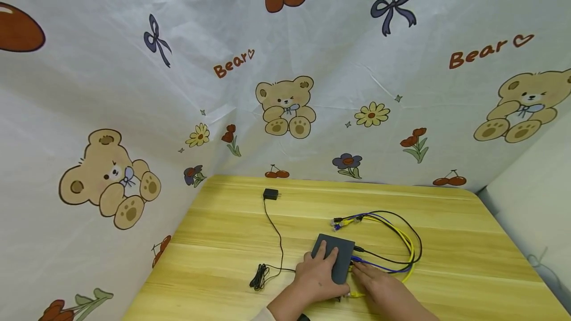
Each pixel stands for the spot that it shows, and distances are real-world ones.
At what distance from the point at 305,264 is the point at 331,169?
381 millimetres

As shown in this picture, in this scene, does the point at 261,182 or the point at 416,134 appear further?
the point at 261,182

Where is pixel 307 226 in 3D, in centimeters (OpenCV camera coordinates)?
(7.8, 23.2, 66.0)

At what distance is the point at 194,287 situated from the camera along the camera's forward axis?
0.537m

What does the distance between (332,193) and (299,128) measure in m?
0.283

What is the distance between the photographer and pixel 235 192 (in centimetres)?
79.0

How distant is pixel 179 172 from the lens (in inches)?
26.10

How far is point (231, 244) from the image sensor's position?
2.032ft

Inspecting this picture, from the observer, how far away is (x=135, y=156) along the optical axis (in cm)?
47.7

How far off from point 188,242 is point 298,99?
0.581 m

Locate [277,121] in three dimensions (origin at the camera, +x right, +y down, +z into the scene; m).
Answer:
(-0.018, -0.137, 0.667)

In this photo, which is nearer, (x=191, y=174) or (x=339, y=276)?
(x=339, y=276)

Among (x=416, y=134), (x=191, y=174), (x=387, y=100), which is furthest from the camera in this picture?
(x=191, y=174)

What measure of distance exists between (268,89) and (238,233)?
18.90 inches

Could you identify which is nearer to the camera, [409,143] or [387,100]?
[387,100]

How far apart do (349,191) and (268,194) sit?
0.956ft

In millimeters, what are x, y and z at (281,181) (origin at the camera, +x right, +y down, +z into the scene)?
(-5, 93, 832)

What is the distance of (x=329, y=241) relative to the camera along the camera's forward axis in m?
0.585

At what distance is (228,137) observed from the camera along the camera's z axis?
2.495ft

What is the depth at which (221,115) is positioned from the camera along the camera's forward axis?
25.69 inches

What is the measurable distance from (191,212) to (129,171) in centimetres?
33.2

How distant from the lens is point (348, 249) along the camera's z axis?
0.552m

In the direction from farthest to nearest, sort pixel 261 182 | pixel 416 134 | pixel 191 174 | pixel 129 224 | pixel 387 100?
1. pixel 261 182
2. pixel 191 174
3. pixel 416 134
4. pixel 387 100
5. pixel 129 224
